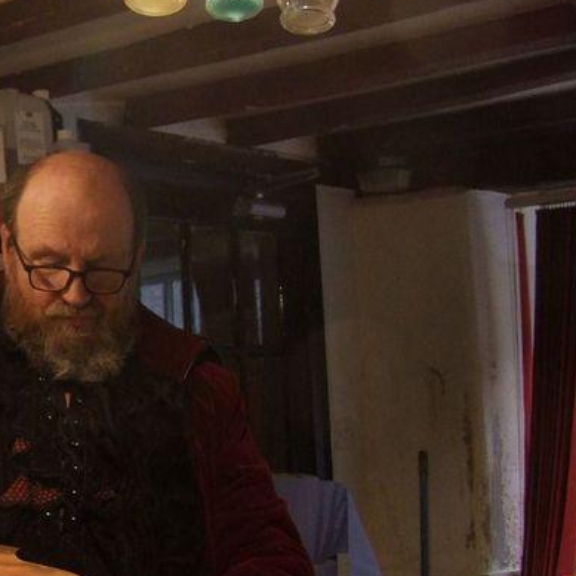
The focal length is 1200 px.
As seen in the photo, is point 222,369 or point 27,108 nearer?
point 222,369

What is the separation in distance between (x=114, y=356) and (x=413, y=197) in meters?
2.72

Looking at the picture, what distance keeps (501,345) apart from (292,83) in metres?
1.30

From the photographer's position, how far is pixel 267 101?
3270 millimetres

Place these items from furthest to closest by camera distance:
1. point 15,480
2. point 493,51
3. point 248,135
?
point 248,135 > point 493,51 > point 15,480

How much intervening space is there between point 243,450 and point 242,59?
1.87 meters

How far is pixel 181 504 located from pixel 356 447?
8.83ft

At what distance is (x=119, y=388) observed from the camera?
1.47m

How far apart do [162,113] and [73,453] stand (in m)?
2.14

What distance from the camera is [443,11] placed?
281cm

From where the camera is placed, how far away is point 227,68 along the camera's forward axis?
3.26 meters

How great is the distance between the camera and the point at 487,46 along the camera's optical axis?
114 inches

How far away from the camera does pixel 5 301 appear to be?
1.50 meters

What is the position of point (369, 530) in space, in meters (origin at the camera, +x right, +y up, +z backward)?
(0.28, -0.83, -4.06)

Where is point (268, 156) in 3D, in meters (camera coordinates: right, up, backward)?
(-0.06, 0.42, -3.88)

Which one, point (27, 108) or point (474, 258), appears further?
point (474, 258)

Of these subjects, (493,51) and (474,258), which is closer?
(493,51)

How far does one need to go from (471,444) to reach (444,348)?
0.33 metres

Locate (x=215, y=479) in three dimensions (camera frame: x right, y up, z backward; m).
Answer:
(-0.09, -0.23, -1.46)

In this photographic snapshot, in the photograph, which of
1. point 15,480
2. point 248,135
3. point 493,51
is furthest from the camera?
point 248,135

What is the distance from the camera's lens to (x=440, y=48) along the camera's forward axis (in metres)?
2.96

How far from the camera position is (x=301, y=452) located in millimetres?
3972

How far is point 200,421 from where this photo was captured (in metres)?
1.48
